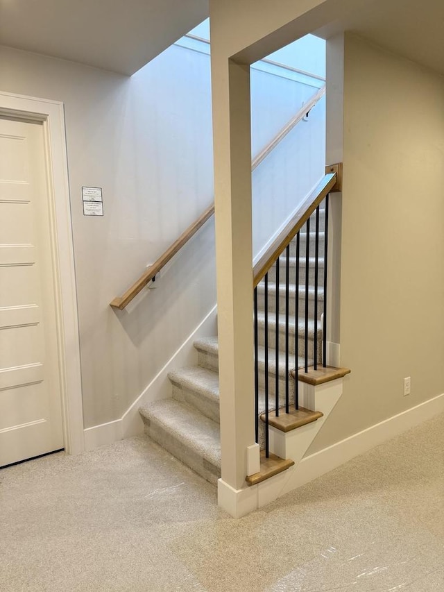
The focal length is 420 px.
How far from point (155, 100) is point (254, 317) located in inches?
63.1

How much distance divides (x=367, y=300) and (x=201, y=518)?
1.44 metres

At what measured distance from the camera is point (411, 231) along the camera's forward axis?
2594 mm

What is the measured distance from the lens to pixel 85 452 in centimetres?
252

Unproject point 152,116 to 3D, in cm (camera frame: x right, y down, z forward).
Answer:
(-44, -114, 265)

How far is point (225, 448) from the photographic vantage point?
76.5 inches

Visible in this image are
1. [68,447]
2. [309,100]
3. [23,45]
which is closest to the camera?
[23,45]

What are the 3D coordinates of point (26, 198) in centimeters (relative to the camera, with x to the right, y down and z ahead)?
(-109, -54, 232)

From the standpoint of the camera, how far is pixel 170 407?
2.71m

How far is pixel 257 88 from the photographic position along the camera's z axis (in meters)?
3.26

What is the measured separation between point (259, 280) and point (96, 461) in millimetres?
1464

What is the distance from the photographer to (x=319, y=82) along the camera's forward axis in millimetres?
3738

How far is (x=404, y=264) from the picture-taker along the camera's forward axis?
257 centimetres

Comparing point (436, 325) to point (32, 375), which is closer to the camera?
point (32, 375)

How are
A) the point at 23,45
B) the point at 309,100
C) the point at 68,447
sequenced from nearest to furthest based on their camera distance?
the point at 23,45
the point at 68,447
the point at 309,100

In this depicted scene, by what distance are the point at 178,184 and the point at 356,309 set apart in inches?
55.5

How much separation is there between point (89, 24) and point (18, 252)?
47.6 inches

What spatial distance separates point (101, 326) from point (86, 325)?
0.10 m

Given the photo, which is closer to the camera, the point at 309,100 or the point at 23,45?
the point at 23,45

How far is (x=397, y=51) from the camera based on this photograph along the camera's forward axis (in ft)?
7.59

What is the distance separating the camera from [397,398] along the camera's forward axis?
8.66ft

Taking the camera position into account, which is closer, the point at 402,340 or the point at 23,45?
the point at 23,45

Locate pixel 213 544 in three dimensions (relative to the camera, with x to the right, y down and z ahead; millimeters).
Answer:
(-36, 1027, 1720)
